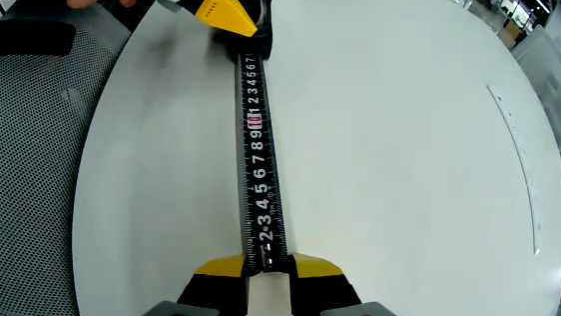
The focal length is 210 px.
> Judging by the image, how wide do you think the black tape measure at (x=261, y=202) is? Roughly is fine. Say it as you would aloud.
twenty-three millimetres
